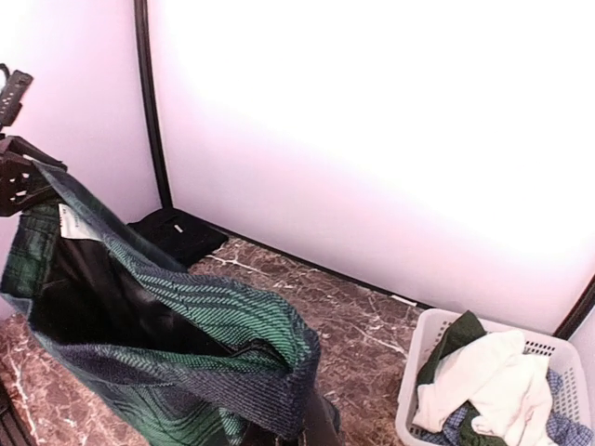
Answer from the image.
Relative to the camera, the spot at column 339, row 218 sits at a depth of 71 cm.
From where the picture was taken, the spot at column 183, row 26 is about 68 cm away.
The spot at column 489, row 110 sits 44 cm from the camera.
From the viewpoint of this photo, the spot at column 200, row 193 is 94 cm away.
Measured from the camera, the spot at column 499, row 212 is 51 cm away.
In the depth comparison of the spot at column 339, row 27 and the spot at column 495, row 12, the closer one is the spot at column 495, row 12.
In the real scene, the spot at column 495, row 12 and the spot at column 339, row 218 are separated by 53 cm, point to point.
